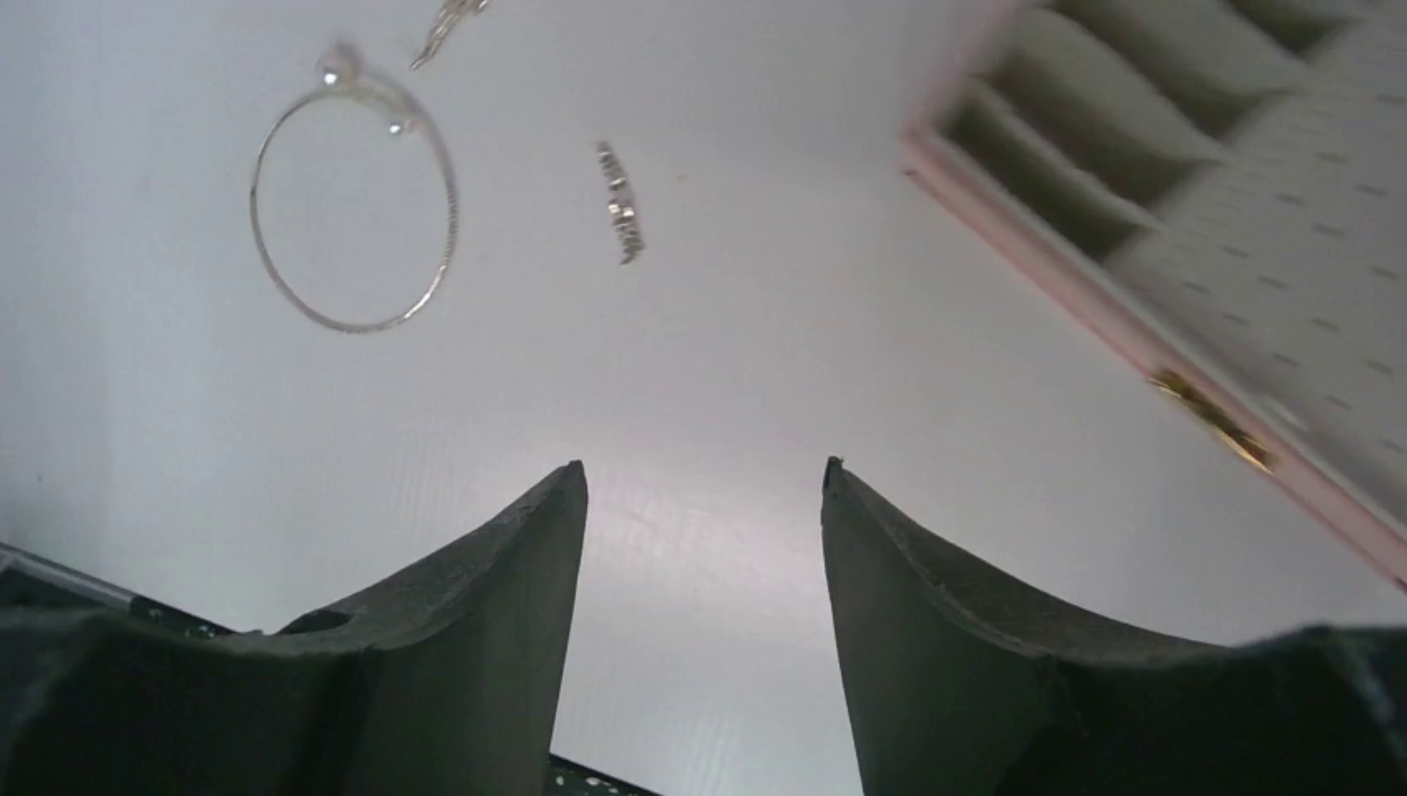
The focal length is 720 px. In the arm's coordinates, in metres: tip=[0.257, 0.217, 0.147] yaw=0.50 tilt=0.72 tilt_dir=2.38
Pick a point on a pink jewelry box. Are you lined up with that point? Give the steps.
Pink jewelry box: pixel (1341, 481)
Where the gripper would land if it went straight down: (796, 367)
Error right in the image: about 0.148 m
Error up in the image: about -0.009 m
Image right, in the arm's axes = (cos(yaw), sin(yaw)) = (cos(0.50), sin(0.50)) = (0.878, 0.479)
Image up, in the arm's axes = (-sin(yaw), cos(yaw)) = (-0.479, 0.878)
Move = error right * image right + error up * image up = 0.148 * (0.878, 0.479) + (-0.009) * (-0.479, 0.878) = (0.134, 0.063) m
Target = tip + move = (0.257, 0.217) + (0.134, 0.063) = (0.391, 0.280) m
Length of the move = sqrt(0.134^2 + 0.063^2) = 0.148 m
Lined up (within 0.02 m)? 0.148 >= 0.02, so no
